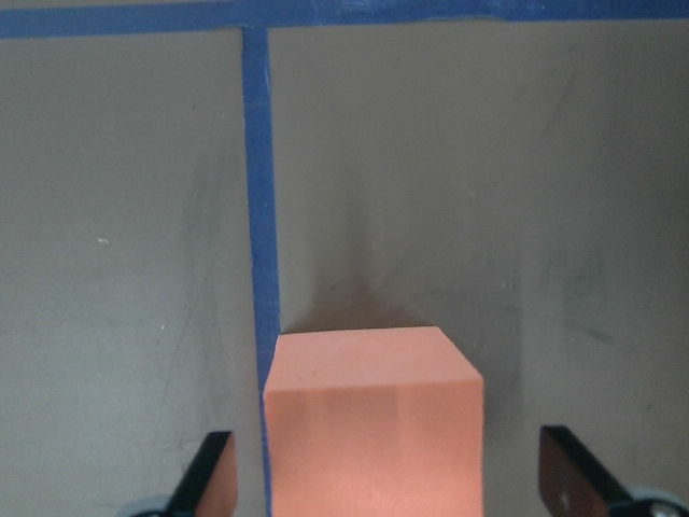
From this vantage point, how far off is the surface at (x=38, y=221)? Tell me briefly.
Depth: 7.3 in.

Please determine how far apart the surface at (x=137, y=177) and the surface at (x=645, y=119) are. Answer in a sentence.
It's about 7.6 in.

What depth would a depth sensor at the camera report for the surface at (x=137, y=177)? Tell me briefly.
Estimated at 7.3 in.

